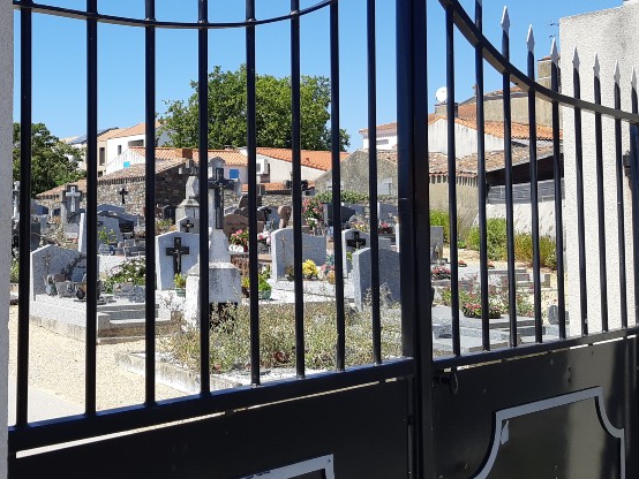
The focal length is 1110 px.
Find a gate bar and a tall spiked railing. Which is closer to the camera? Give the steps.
Gate bar: pixel (25, 164), depth ≈ 251.4 cm
Tall spiked railing: pixel (412, 180), depth ≈ 321.4 cm
Comparison: 251.4 < 321.4
Closer: gate bar
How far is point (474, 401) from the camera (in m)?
3.340
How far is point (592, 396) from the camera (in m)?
3.761
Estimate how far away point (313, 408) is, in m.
2.928
